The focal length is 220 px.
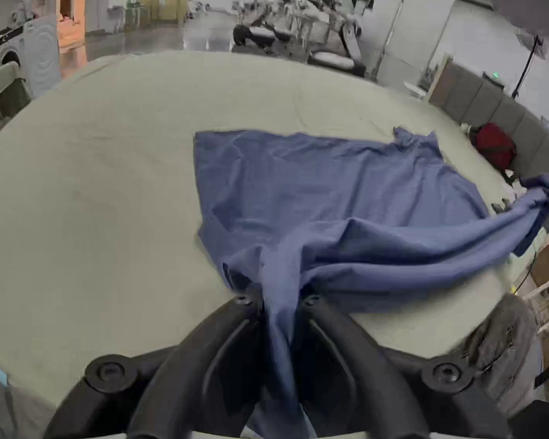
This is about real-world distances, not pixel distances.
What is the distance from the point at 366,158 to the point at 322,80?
56.2 centimetres

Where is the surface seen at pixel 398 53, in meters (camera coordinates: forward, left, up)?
(2.191, -1.801, 2.319)

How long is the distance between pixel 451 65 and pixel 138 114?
163.2 cm

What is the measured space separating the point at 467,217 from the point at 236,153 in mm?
466

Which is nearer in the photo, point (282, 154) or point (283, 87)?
point (282, 154)

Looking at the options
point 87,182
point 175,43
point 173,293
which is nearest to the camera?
point 173,293

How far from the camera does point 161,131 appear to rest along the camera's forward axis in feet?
1.129

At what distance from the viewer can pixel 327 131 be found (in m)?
0.445

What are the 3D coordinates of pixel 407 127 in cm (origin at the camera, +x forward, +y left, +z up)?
(60.0, -44.7, 29.5)

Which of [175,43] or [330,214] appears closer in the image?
[330,214]

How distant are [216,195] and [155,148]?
152mm

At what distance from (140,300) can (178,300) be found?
3.9 centimetres

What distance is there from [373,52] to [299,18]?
1487 mm

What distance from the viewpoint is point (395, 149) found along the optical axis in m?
0.444

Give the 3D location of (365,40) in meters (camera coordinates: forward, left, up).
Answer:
(2.719, -1.608, 3.057)

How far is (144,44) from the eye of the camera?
103.17 inches

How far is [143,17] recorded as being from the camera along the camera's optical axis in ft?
12.218

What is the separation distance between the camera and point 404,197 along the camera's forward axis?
0.336 m

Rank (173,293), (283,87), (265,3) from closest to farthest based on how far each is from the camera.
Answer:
(173,293) → (283,87) → (265,3)

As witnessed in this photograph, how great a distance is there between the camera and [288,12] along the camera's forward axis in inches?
119.74

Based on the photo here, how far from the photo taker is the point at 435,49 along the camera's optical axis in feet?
5.300

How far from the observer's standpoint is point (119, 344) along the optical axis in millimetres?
150

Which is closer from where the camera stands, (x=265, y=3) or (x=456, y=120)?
(x=456, y=120)
